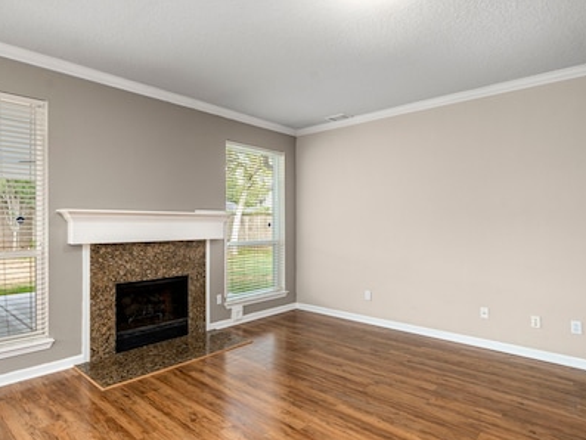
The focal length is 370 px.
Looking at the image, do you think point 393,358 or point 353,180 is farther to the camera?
point 353,180

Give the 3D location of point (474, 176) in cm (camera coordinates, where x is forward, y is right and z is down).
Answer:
(434, 192, -48)

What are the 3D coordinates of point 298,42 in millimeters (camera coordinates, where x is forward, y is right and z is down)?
(2949, 17, -1415)

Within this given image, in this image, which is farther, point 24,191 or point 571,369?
point 571,369

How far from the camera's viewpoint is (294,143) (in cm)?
578

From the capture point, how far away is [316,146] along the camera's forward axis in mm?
5561

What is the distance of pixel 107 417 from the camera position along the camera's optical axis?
7.81 ft

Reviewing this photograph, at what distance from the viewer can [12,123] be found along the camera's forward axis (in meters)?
2.79

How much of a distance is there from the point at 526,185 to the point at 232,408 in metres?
3.53

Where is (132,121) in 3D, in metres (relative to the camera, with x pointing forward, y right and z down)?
(3.60, -1.69, -1.02)

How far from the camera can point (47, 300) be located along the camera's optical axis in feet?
9.71

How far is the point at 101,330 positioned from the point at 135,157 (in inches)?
68.9

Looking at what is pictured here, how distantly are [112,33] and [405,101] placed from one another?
3.28 meters

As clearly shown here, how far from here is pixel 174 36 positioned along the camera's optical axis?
272 centimetres

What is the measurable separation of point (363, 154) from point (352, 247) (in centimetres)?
127

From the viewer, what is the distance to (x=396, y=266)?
486 centimetres

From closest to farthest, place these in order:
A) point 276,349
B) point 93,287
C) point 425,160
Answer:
point 93,287
point 276,349
point 425,160

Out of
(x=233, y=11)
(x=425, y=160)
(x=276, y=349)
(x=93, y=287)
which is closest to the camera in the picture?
(x=233, y=11)

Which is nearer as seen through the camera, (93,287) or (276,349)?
(93,287)

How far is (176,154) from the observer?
404 centimetres

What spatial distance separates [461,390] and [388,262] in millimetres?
1924

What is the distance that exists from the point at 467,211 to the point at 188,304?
330cm

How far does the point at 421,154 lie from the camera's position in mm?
4665
